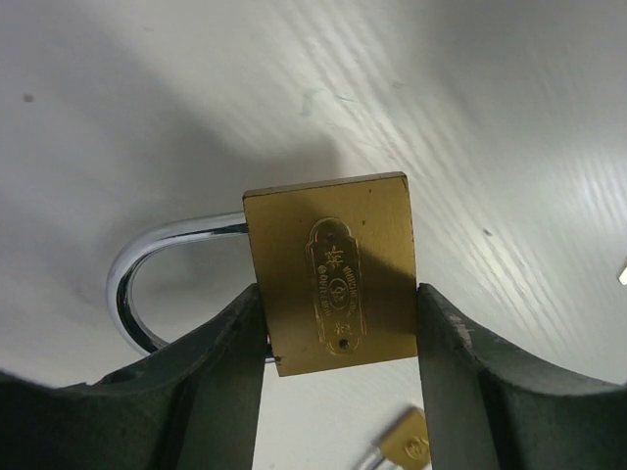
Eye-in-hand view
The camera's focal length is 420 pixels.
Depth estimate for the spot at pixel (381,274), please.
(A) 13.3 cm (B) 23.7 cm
A
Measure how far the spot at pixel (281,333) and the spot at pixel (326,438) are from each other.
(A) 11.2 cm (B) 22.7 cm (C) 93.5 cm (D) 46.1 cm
A
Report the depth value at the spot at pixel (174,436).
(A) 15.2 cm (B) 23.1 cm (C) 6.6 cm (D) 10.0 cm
C
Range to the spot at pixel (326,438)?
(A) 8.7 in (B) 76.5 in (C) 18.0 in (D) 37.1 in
A
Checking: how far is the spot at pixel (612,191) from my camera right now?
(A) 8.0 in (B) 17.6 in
A
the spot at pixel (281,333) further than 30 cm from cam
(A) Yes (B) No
B
